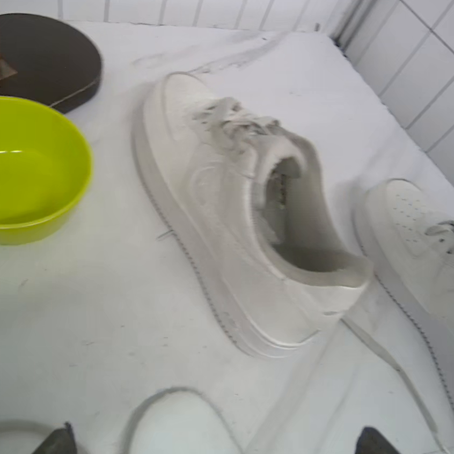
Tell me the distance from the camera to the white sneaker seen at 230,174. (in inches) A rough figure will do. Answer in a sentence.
The scene depth at the white sneaker seen at 230,174 is 10 in.
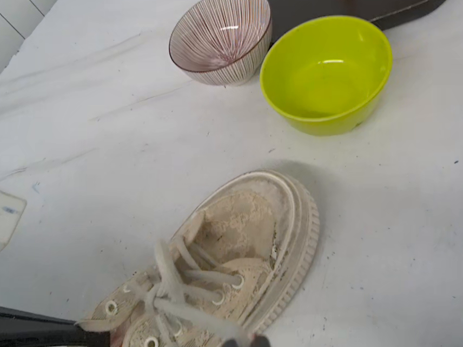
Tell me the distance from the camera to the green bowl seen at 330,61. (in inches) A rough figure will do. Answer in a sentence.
The scene depth at the green bowl seen at 330,61 is 14 in.
